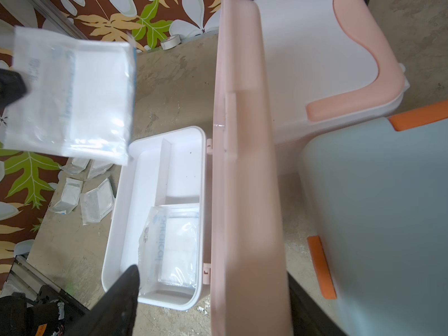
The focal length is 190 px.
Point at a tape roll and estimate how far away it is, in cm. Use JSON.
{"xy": [171, 42], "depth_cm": 59.5}
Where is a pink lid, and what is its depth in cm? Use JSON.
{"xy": [250, 306], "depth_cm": 6.2}
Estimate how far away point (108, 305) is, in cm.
6.9
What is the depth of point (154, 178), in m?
0.313
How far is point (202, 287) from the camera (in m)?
0.205
